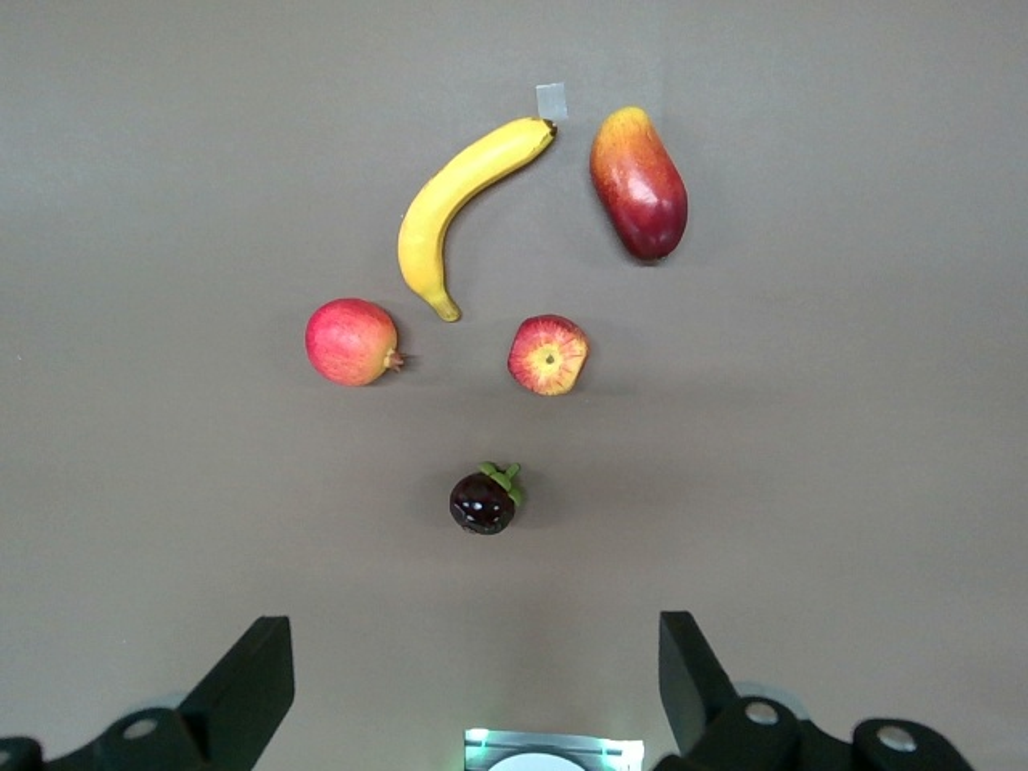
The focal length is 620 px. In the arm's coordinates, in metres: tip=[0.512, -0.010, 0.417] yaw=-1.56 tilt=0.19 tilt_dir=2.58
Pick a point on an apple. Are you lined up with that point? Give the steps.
Apple: pixel (548, 355)
Spot straight below the gripper: (551, 359)
Gap right in the image ≈ -0.003 m
Gap up in the image ≈ 0.002 m
Image right, in the arm's axes = (cos(yaw), sin(yaw)) = (cos(-1.56), sin(-1.56)) = (0.011, -1.000)
Image up, in the arm's axes = (-sin(yaw), cos(yaw)) = (1.000, 0.011)
Move = gap right × image right + gap up × image up = -0.003 × (0.011, -1.000) + 0.002 × (1.000, 0.011) = (0.002, 0.003) m
Goal = tip + move = (0.512, -0.010) + (0.002, 0.003) = (0.514, -0.007) m
Distance to move = √(0.002² + 0.003²) = 0.004 m
Lined up (within 0.02 m)? 0.004 < 0.02, so yes
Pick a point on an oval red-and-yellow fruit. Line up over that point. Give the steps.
Oval red-and-yellow fruit: pixel (640, 183)
Spot straight below the gripper: (551, 359)
Gap right in the image ≈ 0.069 m
Gap up in the image ≈ 0.136 m
Image right, in the arm's axes = (cos(yaw), sin(yaw)) = (cos(-1.56), sin(-1.56)) = (0.011, -1.000)
Image up, in the arm's axes = (-sin(yaw), cos(yaw)) = (1.000, 0.011)
Move = gap right × image right + gap up × image up = 0.069 × (0.011, -1.000) + 0.136 × (1.000, 0.011) = (0.137, -0.068) m
Goal = tip + move = (0.512, -0.010) + (0.137, -0.068) = (0.649, -0.078) m
Distance to move = √(0.137² + (-0.068)²) = 0.153 m
Already lined up (within 0.02 m)? 0.153 ≥ 0.02, so no
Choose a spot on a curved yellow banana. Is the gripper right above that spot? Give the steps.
Curved yellow banana: pixel (432, 209)
Spot straight below the gripper: (551, 359)
Gap right in the image ≈ -0.099 m
Gap up in the image ≈ 0.121 m
Image right, in the arm's axes = (cos(yaw), sin(yaw)) = (cos(-1.56), sin(-1.56)) = (0.011, -1.000)
Image up, in the arm's axes = (-sin(yaw), cos(yaw)) = (1.000, 0.011)
Move = gap right × image right + gap up × image up = -0.099 × (0.011, -1.000) + 0.121 × (1.000, 0.011) = (0.120, 0.100) m
Goal = tip + move = (0.512, -0.010) + (0.120, 0.100) = (0.632, 0.090) m
Distance to move = √(0.120² + 0.100²) = 0.156 m
Lined up (within 0.02 m)? 0.156 ≥ 0.02, so no
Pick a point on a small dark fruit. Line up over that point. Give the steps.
Small dark fruit: pixel (482, 501)
Spot straight below the gripper: (551, 359)
Gap right in the image ≈ -0.063 m
Gap up in the image ≈ -0.133 m
Image right, in the arm's axes = (cos(yaw), sin(yaw)) = (cos(-1.56), sin(-1.56)) = (0.011, -1.000)
Image up, in the arm's axes = (-sin(yaw), cos(yaw)) = (1.000, 0.011)
Move = gap right × image right + gap up × image up = -0.063 × (0.011, -1.000) + (-0.133) × (1.000, 0.011) = (-0.134, 0.062) m
Goal = tip + move = (0.512, -0.010) + (-0.134, 0.062) = (0.378, 0.052) m
Distance to move = √((-0.134)² + 0.062²) = 0.148 m
Already lined up (within 0.02 m)? 0.148 ≥ 0.02, so no
